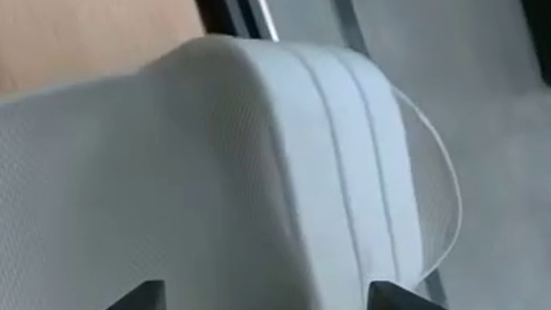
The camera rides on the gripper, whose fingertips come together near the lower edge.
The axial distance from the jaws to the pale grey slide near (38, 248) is 2.8 centimeters.
